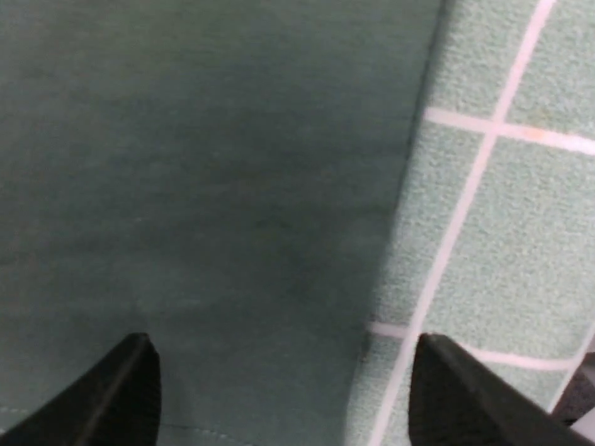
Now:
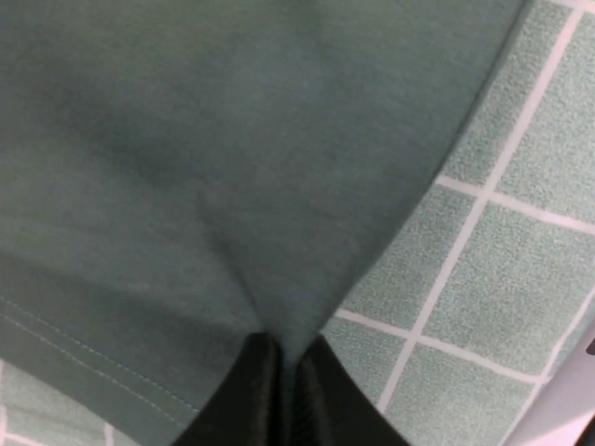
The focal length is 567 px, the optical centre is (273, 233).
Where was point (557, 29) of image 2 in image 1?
[466, 161]
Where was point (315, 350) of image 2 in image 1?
on the gripper
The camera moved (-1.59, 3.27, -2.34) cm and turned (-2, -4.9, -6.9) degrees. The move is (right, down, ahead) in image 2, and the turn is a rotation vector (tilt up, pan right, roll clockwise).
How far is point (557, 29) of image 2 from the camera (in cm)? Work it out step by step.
In image 1: (466, 161)
Lens distortion: small
Corrected for the turn = (466, 161) rotated by (2, 4.9, 6.9) degrees = (532, 166)
Shift in y = 166 − 29 = 137 px
Pixels from centre = 166 − 233 = -67 px
Depth = (focal length × move down − pixels from centre × move ahead) ÷ shift = (567 × 3.27 − (-67) × (-2.34)) ÷ 137 = (1854.09 − 156.78) ÷ 137 = 1697.31 ÷ 137 = 12.4 cm
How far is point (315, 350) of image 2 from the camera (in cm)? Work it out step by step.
In image 1: it moves with the camera, so can't triangulate
Depth ≈ 10.5 cm
